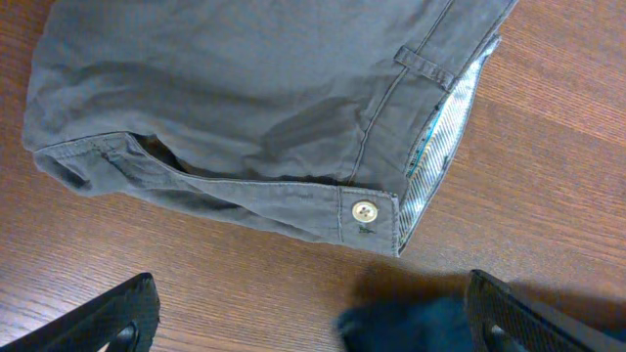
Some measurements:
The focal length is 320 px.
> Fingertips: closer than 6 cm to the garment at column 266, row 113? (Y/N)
N
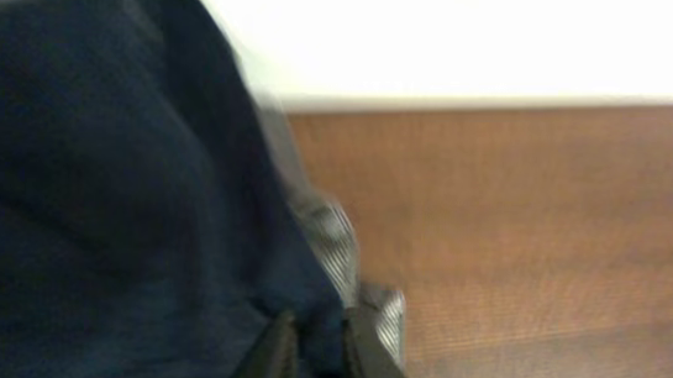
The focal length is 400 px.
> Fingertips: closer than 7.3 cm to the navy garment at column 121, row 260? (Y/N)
N
